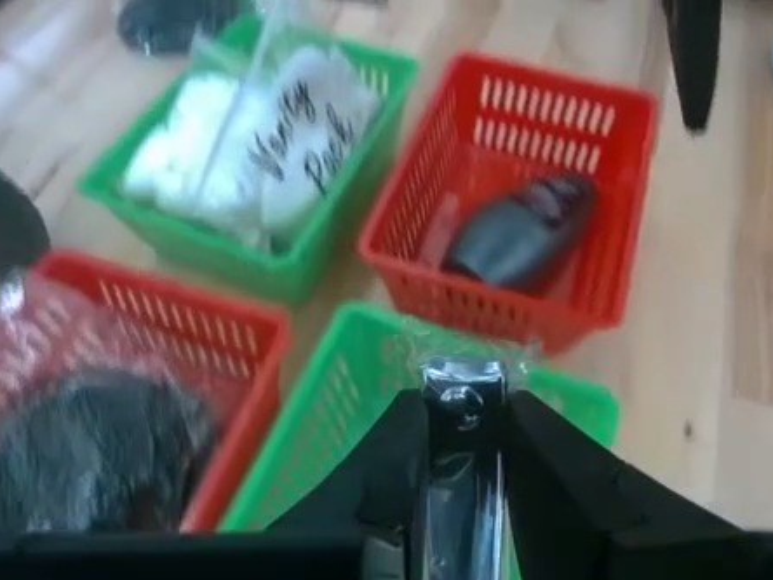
After a vertical flip (top swapped with bottom), which half of the image would the dark mini bottle seen at (517, 230) be in, left or right?
=> right
Suppose the silver tube and the dark mini bottle seen at (517, 230) were aligned directly in front of the lens, one behind the other. Which would hide the other, the silver tube or the dark mini bottle seen at (517, 230)?
=> the silver tube
Of the statements the silver tube is nearer or the dark mini bottle seen at (517, 230) is nearer, regarding closeness to the lens, which one holds?
=> the silver tube is nearer
If this image were split down the middle into two tiles, which tile would hold the dark mini bottle seen at (517, 230), right or left?
=> right
